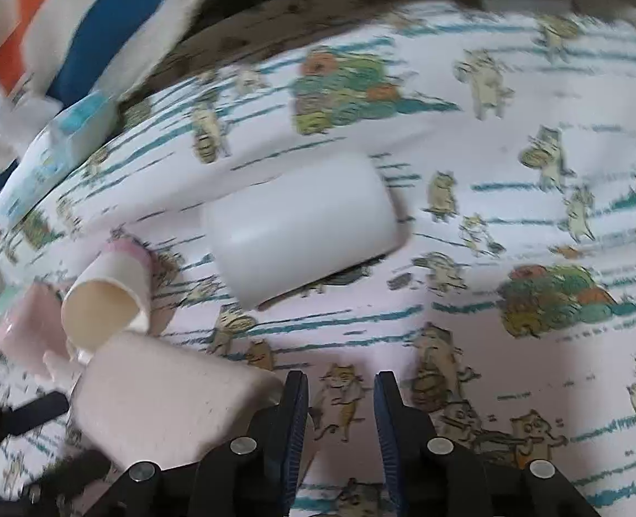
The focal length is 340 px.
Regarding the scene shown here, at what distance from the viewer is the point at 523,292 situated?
0.17m

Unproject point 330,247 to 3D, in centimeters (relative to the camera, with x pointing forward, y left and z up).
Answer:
(20.5, -0.8, 0.7)

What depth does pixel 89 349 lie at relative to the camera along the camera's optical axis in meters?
0.24

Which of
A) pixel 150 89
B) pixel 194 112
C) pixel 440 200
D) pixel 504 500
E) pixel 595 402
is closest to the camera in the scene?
pixel 504 500

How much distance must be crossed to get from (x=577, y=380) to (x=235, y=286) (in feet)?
0.64

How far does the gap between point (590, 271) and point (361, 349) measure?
0.513 ft

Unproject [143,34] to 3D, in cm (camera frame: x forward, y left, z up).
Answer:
(24.4, 17.0, 22.1)

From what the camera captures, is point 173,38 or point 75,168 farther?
point 75,168

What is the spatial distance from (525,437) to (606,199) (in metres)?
0.23

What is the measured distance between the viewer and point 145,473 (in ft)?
0.20

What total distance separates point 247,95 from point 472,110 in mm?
157

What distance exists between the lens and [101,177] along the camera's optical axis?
0.869ft

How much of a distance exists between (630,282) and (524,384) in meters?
0.11

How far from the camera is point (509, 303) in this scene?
172 millimetres

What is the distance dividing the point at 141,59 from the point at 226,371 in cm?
32.9

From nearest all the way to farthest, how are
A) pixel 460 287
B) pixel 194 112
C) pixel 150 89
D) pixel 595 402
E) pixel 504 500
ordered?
pixel 504 500 < pixel 595 402 < pixel 460 287 < pixel 194 112 < pixel 150 89

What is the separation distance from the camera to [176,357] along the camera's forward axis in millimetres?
126

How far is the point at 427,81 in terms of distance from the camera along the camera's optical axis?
0.20 m

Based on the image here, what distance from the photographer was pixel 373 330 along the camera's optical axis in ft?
0.62

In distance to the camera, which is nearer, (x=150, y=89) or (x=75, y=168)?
(x=75, y=168)

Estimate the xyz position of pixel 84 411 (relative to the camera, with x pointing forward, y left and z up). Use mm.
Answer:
(117, 109, -66)

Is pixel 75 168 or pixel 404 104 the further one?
pixel 75 168

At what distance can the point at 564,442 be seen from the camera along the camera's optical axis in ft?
0.33
